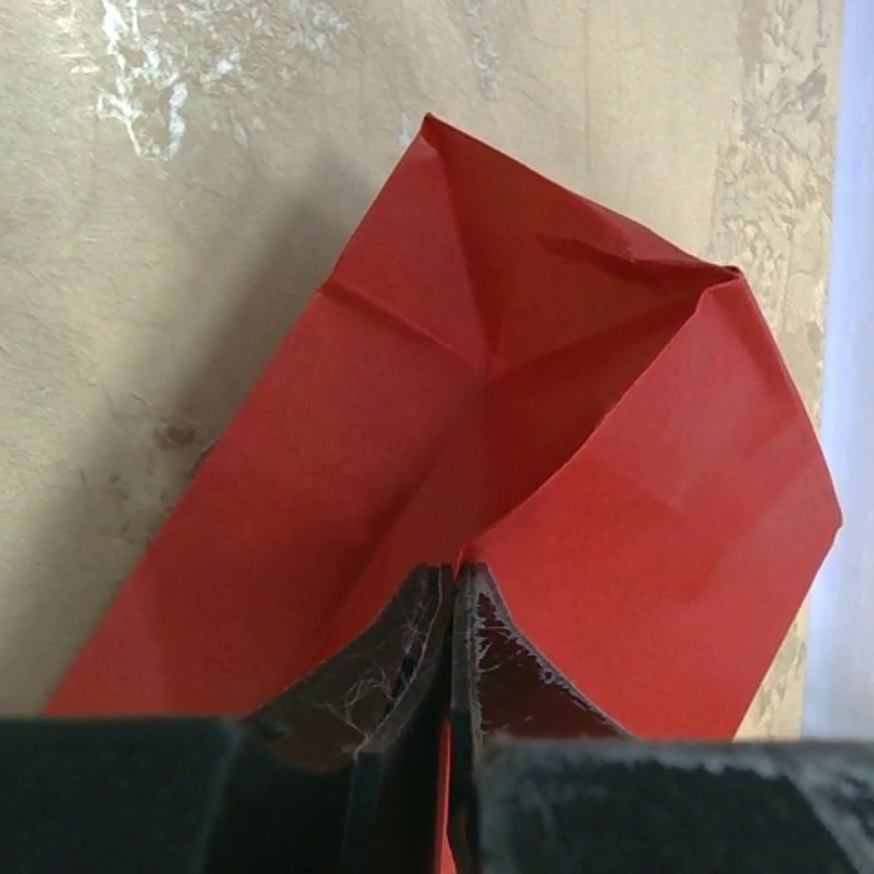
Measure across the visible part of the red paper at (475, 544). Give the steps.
Real size ~ 16.1 cm
Edge pixels: (249, 399), (742, 716)
Size in pixels = sqrt((742 - 249)**2 + (716 - 399)**2) = 586 px
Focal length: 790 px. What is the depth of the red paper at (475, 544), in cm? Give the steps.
Depth = focal length * real size / size in pixels = 790 * 16.1 / 586 = 21.7 cm
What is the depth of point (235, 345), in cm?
21.1
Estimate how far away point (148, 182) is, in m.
0.185
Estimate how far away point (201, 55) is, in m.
0.186
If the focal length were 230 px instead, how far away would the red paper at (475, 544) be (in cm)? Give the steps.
Depth = focal length * real size / size in pixels = 230 * 16.1 / 586 = 6.3 cm
